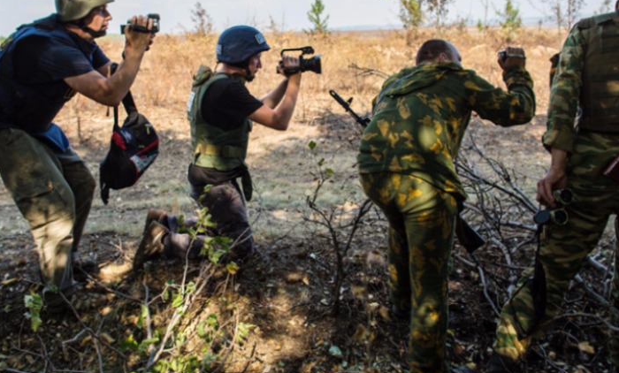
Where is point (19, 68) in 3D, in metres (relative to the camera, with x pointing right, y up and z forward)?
(-1.64, 0.67, 3.38)

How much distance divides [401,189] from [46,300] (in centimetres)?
230

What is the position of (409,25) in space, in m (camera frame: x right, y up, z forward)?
(2.81, 4.51, 16.64)

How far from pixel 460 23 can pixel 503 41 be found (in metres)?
3.04

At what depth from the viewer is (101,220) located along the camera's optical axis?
240 inches

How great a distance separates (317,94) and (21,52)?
361 inches

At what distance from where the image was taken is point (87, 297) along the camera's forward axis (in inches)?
151

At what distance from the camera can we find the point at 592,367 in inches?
128

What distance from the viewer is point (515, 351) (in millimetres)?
2848

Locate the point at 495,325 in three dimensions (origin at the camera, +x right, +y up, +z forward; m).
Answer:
(1.09, -0.82, 3.52)

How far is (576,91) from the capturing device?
2.77m

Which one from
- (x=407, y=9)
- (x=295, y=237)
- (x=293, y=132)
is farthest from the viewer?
(x=407, y=9)

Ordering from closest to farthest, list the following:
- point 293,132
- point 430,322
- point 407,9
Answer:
point 430,322 < point 293,132 < point 407,9

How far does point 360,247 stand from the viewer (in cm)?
450

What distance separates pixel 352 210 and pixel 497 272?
202 cm

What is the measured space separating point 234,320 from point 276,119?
3.94 feet

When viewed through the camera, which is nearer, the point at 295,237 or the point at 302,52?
the point at 302,52

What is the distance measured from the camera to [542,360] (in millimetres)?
3295

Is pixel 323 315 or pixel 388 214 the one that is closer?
pixel 388 214

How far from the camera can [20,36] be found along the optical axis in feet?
11.0

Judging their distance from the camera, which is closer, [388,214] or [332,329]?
[388,214]

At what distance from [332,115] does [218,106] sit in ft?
23.9

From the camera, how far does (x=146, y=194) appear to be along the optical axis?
24.0 feet
